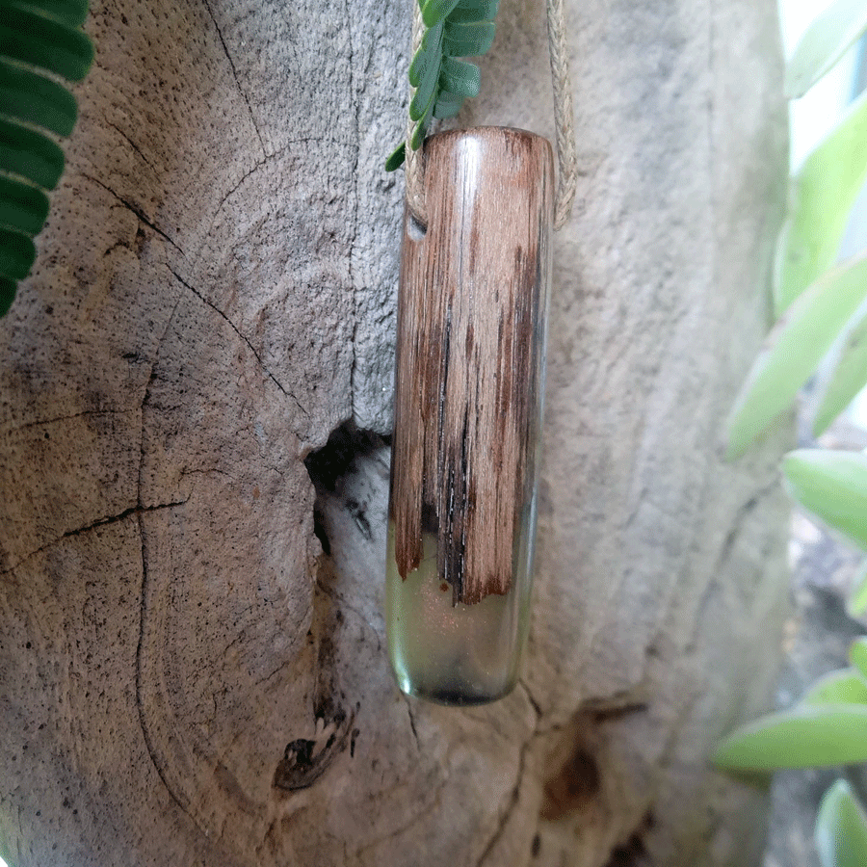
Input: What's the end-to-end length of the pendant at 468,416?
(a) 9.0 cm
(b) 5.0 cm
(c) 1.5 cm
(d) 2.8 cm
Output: (b) 5.0 cm
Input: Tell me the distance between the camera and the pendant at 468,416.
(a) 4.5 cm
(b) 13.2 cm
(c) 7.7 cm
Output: (c) 7.7 cm
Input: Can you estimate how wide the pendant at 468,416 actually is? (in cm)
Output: 1.3 cm
